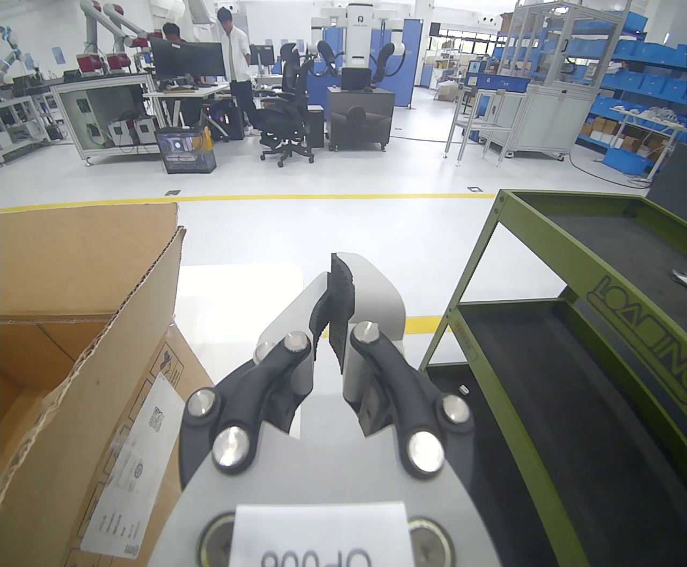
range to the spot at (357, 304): 0.10 metres
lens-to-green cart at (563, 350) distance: 0.62 metres
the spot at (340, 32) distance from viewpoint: 2.55 metres
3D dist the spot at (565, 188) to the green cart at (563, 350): 3.05 metres
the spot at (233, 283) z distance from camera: 0.53 metres
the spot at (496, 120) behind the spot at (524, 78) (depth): 0.83 metres
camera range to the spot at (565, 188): 2.63 metres
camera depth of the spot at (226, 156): 3.11 metres
